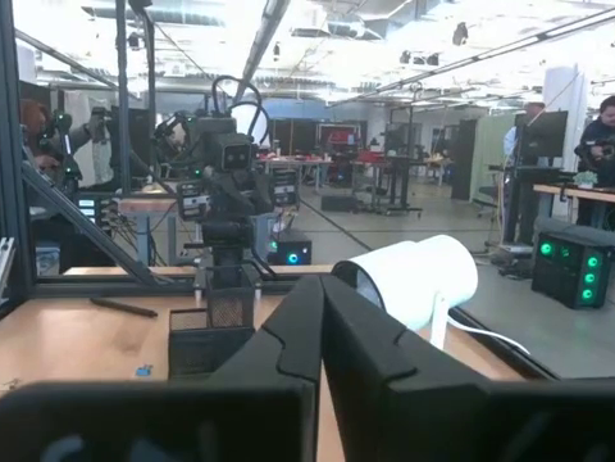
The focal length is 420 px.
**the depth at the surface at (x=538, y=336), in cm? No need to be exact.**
~262 centimetres.

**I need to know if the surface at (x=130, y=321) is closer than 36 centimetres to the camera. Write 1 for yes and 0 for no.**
0

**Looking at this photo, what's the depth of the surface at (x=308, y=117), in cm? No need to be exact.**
~492 centimetres.

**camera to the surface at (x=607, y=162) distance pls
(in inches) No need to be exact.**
~125 inches.

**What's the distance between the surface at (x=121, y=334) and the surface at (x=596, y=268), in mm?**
~3425 millimetres.

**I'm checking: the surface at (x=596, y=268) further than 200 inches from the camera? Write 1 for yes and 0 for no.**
0

